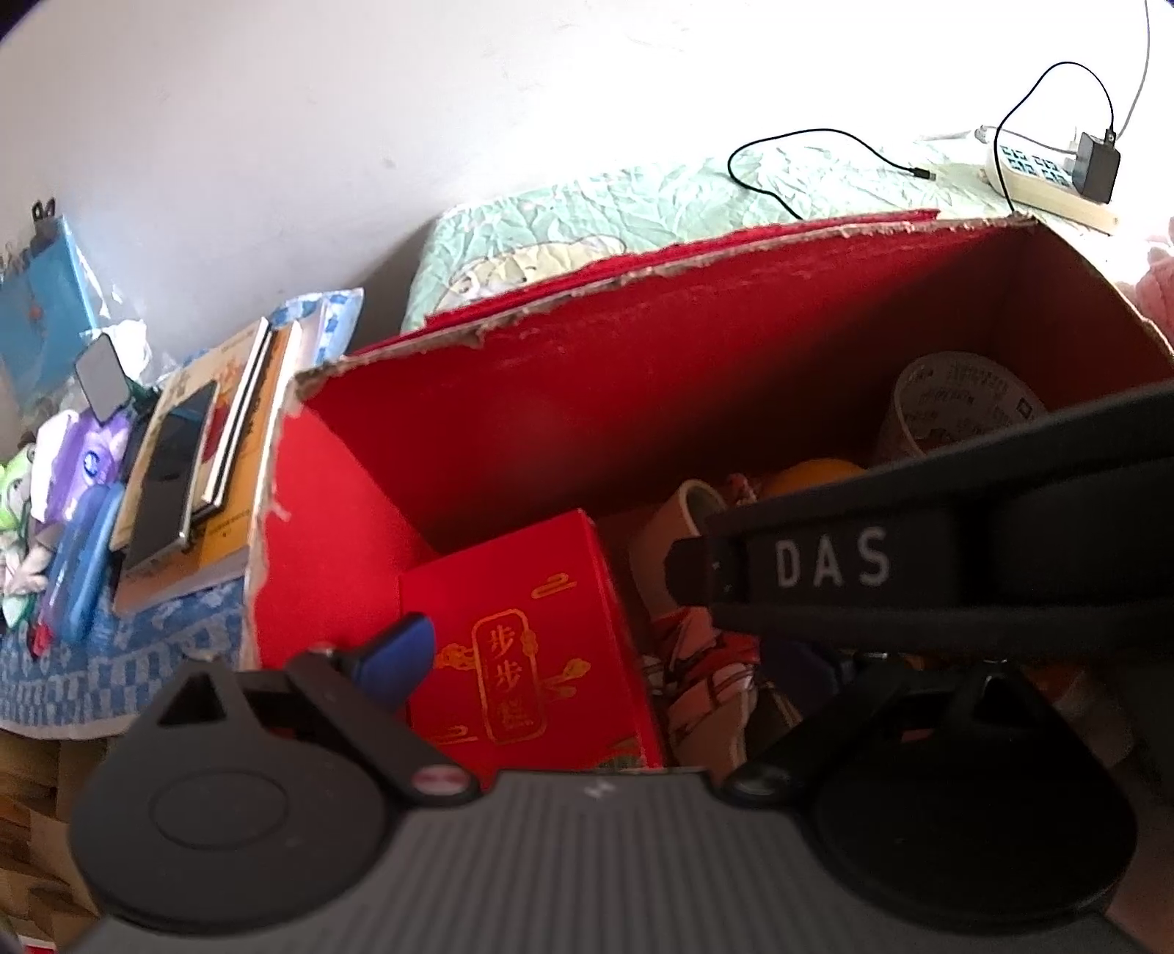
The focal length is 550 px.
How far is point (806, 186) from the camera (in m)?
0.419
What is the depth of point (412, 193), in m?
0.480
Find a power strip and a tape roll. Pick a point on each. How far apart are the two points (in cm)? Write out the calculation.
Power strip: at (1021, 173), depth ~ 35.5 cm
Tape roll: at (682, 514), depth ~ 19.6 cm
Gap across the image ~ 50.3 cm
Depth gap = 35.5 - 19.6 = 15.9 cm
Distance = sqrt(gap across the image**2 + depth gap**2) = sqrt(50.3**2 + 15.9**2) = 52.8 cm
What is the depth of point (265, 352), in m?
0.405
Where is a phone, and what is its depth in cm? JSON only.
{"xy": [161, 531], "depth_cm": 27.9}
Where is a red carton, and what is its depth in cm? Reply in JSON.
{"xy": [536, 674], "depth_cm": 17.4}
